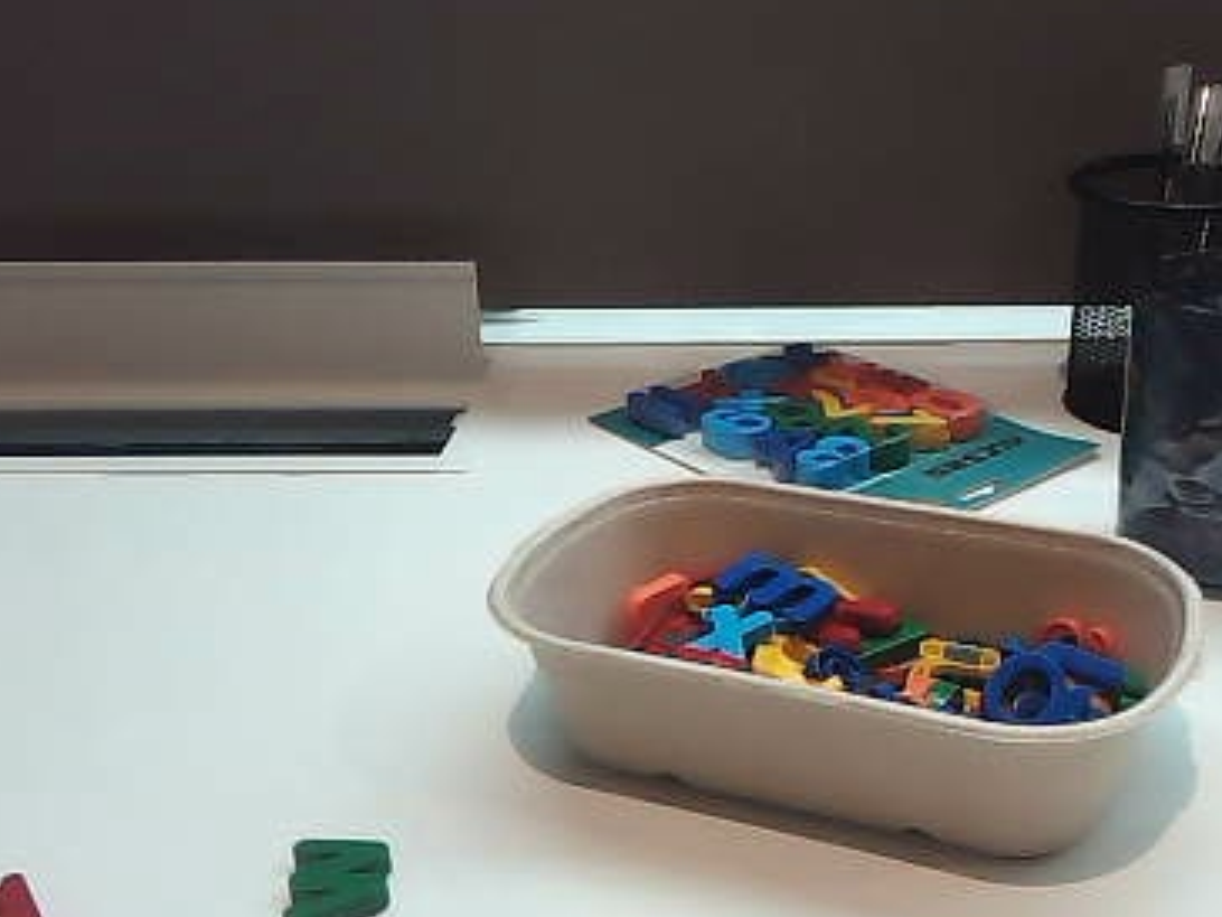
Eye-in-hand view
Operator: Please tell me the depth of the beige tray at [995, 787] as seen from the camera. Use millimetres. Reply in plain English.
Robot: The depth of the beige tray at [995, 787] is 359 millimetres.
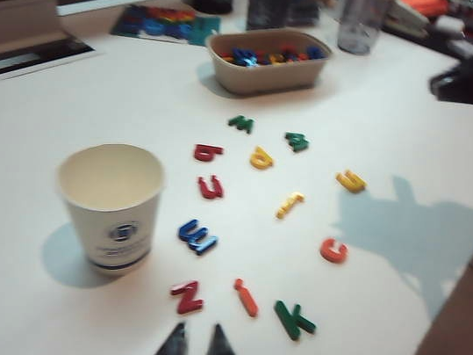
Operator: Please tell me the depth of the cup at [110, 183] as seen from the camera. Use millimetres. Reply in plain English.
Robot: The depth of the cup at [110, 183] is 321 millimetres.
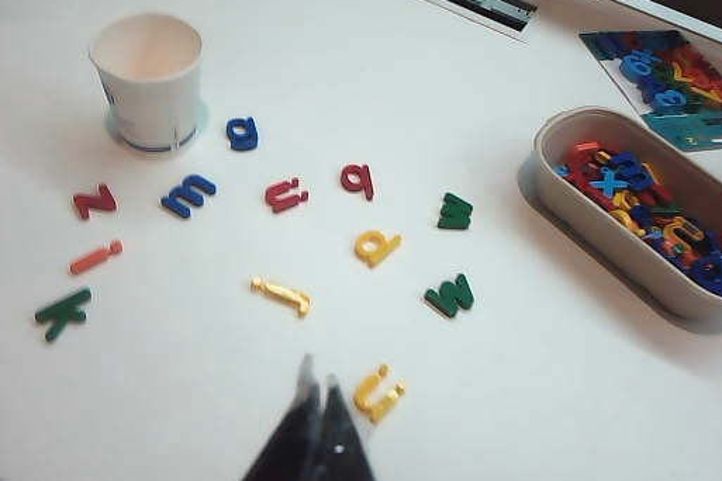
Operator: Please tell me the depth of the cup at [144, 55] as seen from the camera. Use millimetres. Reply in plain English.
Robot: The depth of the cup at [144, 55] is 466 millimetres.
